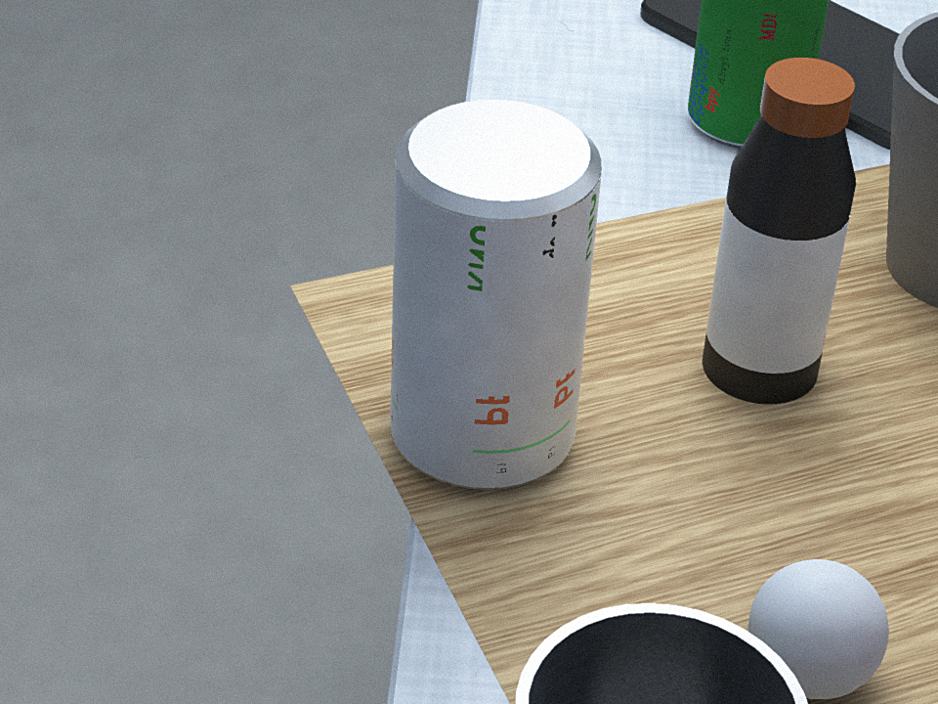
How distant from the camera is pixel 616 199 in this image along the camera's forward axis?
32.27 inches

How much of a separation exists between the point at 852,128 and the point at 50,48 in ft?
4.922

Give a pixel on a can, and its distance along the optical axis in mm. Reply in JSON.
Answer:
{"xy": [490, 290], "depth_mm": 620}

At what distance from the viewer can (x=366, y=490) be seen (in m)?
1.667

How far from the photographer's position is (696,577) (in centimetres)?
65.1

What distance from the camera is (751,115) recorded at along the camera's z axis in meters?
0.838

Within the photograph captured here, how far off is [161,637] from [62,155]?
687mm

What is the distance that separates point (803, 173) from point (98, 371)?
3.939ft

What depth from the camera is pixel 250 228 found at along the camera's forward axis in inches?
76.84

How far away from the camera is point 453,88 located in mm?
2170

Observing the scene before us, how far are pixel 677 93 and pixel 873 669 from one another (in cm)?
36.2

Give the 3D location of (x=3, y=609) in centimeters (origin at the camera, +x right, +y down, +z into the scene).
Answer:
(-36.7, 20.3, 154.5)

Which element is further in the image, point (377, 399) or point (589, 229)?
point (377, 399)

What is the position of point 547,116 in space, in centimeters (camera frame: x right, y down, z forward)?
(2.6, -7.7, 64.0)

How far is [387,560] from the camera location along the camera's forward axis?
1.603m

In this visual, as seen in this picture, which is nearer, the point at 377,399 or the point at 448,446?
the point at 448,446

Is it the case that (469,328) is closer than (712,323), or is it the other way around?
(469,328)

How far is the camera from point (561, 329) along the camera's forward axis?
64.1 centimetres
